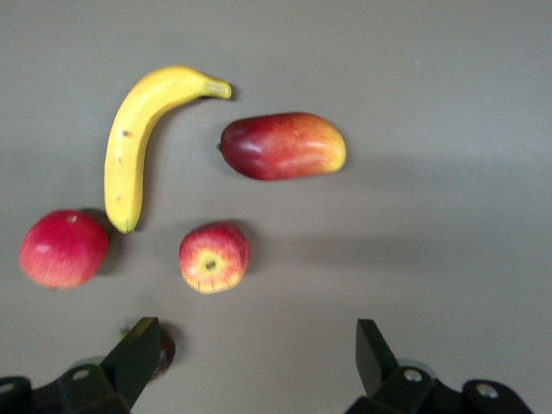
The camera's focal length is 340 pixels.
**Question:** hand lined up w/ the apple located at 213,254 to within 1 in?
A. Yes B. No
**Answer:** B

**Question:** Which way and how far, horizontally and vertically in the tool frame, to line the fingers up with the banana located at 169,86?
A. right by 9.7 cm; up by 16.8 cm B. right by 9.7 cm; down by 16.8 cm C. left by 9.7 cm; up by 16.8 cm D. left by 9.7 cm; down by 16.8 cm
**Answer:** C

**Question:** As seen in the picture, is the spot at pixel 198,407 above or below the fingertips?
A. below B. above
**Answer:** A

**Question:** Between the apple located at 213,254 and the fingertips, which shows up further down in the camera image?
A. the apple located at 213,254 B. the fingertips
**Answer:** B

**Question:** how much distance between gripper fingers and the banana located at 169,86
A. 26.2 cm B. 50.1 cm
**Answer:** A

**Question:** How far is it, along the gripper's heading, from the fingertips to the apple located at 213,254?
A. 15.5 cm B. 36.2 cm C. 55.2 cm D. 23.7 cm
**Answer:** A

